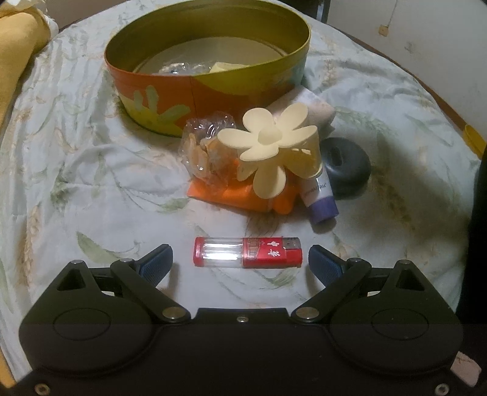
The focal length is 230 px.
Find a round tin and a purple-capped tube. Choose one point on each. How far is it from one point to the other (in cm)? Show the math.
Round tin: pixel (194, 91), depth: about 18.2 cm
Purple-capped tube: pixel (318, 198), depth: about 17.7 cm
Offset in the image plane: about 13.9 cm
Depth offset = 18.2 - 17.7 = 0.5 cm
Straight-line distance = sqrt(offset in the image plane^2 + depth offset^2) = sqrt(13.9^2 + 0.5^2) = 13.9 cm
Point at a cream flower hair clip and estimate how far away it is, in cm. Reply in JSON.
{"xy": [274, 146], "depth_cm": 15.6}
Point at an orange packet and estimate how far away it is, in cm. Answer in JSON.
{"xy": [240, 195], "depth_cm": 18.5}
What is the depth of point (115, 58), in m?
0.238
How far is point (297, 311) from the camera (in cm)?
6.2
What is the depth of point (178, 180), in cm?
20.9
